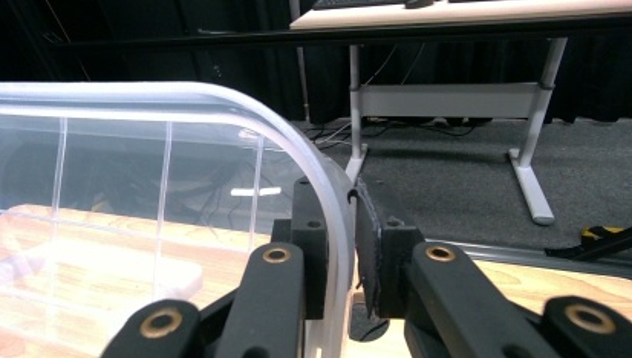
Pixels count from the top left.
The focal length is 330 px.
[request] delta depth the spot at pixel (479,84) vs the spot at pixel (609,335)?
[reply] 4.5 ft
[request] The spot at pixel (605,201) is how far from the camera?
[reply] 4.3 ft
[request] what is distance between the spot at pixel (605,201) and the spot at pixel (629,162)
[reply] 1.2 ft
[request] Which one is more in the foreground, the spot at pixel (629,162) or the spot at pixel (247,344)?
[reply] The spot at pixel (247,344)
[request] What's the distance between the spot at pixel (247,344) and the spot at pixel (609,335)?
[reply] 0.2 ft
